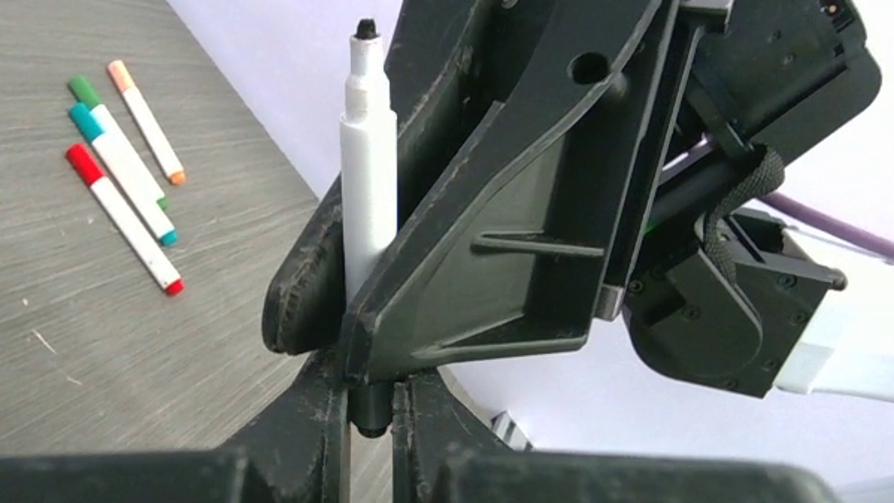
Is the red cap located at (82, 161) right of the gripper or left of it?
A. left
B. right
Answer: A. left
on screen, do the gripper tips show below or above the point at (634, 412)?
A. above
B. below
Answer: A. above
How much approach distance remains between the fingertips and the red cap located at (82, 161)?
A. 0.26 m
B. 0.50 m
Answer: A. 0.26 m
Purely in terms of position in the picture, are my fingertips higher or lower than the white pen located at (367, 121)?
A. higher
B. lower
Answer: B. lower
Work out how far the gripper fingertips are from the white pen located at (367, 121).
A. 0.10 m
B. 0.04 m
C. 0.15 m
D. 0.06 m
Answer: D. 0.06 m
